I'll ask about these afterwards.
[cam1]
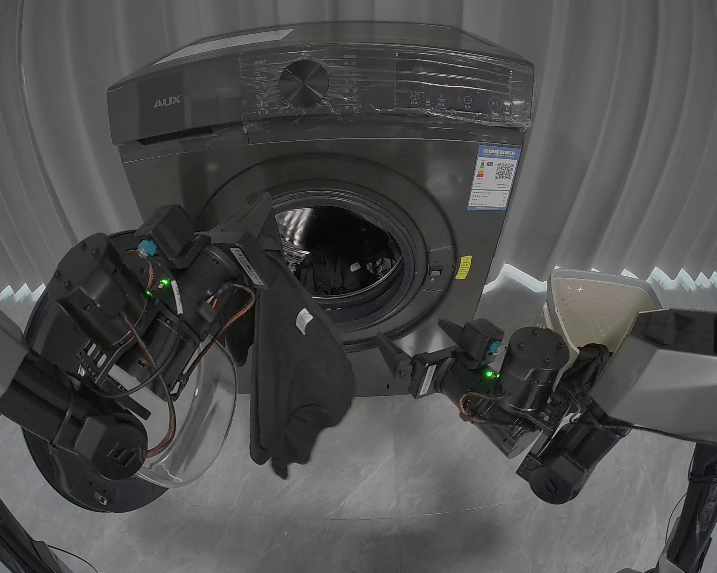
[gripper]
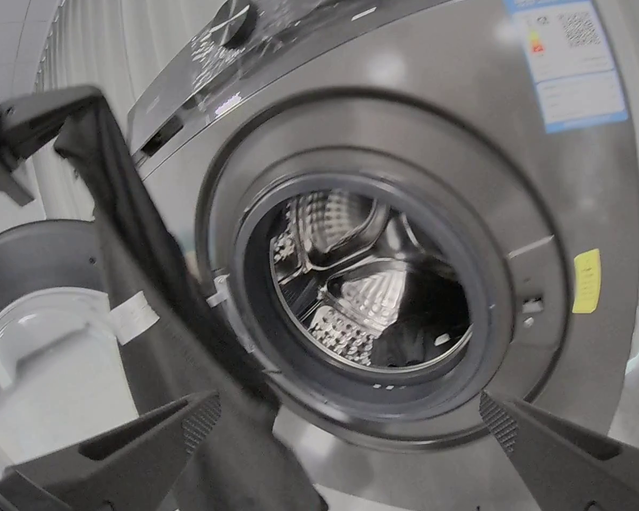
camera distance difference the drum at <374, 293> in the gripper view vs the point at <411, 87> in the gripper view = 44 cm.
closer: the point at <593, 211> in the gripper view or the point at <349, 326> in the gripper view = The point at <593, 211> in the gripper view.
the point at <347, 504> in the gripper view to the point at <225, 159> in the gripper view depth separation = 15 cm.
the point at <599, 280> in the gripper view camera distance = 16 cm.
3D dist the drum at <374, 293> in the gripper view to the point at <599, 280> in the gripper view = 49 cm.
